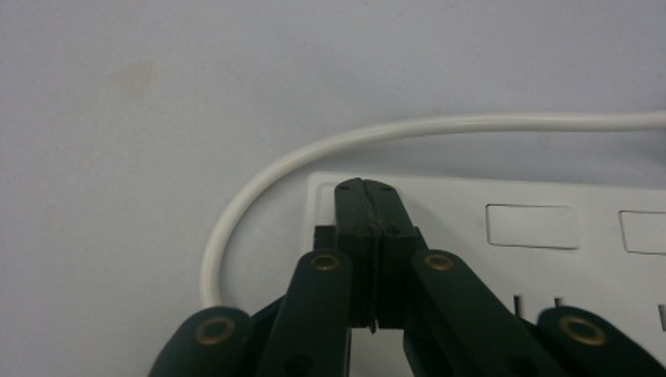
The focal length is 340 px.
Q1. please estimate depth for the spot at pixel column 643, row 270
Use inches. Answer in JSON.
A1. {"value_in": 4.3}

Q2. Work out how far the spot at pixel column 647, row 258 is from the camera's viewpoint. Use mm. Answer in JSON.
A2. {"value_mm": 110}

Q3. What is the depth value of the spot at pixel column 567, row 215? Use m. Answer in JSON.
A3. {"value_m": 0.113}

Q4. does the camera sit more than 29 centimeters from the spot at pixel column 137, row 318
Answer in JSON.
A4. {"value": false}

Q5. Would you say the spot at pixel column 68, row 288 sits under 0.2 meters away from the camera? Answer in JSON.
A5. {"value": true}

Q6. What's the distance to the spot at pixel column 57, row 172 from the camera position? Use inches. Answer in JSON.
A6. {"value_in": 5.9}

